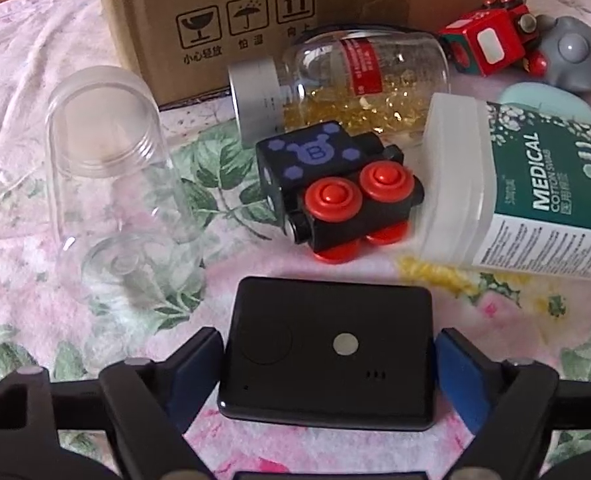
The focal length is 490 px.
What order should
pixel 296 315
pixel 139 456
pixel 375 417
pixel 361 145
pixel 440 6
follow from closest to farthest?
pixel 139 456 → pixel 375 417 → pixel 296 315 → pixel 361 145 → pixel 440 6

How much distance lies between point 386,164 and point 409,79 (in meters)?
0.047

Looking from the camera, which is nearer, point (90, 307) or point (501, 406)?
point (501, 406)

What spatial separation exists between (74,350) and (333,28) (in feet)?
0.592

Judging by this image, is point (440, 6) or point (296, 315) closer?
point (296, 315)

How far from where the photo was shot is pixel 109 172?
0.216 m

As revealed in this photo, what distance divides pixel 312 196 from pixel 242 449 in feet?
0.285

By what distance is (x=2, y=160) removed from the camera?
0.227m

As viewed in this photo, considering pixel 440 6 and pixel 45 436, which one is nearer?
pixel 45 436

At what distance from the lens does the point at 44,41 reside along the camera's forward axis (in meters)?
0.302

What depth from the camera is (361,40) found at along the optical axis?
198 millimetres

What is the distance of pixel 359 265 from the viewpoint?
0.182m

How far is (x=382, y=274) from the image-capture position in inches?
7.05

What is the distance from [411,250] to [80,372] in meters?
0.132

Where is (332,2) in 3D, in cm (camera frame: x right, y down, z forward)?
(1.7, -12.0, 22.7)

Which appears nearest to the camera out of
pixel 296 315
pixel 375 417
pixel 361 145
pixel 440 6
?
pixel 375 417

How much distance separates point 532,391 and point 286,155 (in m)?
0.125

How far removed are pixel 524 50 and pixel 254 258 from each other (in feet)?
0.577

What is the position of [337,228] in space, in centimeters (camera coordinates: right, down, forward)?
(1.4, -0.4, 16.8)

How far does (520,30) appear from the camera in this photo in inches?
8.72

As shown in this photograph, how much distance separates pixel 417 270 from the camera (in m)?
0.179

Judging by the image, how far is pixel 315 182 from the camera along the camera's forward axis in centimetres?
17.1

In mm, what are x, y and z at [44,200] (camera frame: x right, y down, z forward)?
(-119, -18, 211)
